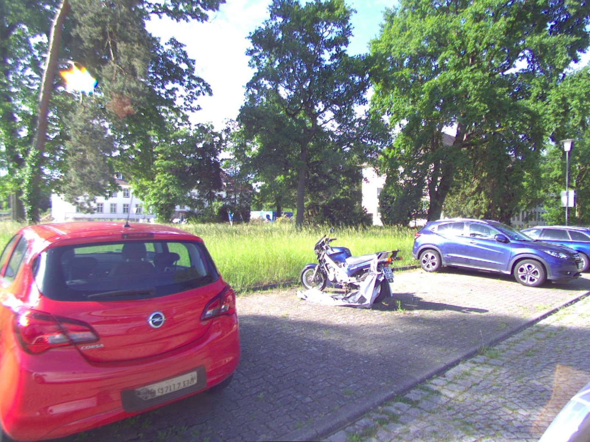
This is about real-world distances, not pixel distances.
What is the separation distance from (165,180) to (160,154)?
14.4 ft

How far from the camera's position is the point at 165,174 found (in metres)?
46.6

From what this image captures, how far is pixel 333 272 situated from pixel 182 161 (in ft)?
150

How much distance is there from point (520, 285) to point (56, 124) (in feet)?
78.2

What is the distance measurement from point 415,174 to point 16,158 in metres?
28.6

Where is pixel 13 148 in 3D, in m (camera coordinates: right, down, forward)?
(-18.32, -4.53, 23.51)

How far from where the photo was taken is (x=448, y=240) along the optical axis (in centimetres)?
1064

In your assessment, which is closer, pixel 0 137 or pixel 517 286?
pixel 517 286

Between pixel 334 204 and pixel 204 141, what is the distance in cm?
2464

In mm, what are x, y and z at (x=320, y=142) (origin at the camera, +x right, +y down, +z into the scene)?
(1792, -5330, 25708)

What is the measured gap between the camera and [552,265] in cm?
874

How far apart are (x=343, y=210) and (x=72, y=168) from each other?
23.4 m

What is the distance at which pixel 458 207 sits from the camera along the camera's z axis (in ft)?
157

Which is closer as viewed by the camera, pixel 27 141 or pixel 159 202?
pixel 27 141

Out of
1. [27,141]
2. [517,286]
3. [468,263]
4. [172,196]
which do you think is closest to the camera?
[517,286]

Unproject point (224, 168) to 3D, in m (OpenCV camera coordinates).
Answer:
(-9.80, -7.14, 51.04)

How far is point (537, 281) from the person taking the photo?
898 cm

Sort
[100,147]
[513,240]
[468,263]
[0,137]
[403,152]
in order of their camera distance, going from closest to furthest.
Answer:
[513,240], [468,263], [100,147], [0,137], [403,152]

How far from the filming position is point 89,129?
1763 centimetres

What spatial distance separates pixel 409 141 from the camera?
3446 cm

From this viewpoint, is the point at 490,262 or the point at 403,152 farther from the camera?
the point at 403,152

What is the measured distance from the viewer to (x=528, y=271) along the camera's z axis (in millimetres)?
9154

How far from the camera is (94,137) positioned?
58.4 feet
